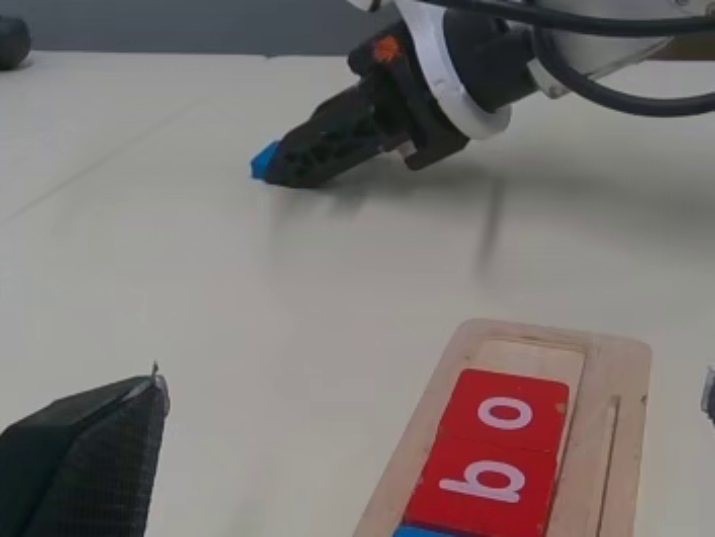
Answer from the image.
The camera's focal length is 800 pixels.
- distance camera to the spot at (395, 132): 369 millimeters
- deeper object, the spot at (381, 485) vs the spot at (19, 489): The spot at (381, 485)
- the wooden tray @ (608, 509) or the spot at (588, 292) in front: The wooden tray @ (608, 509)
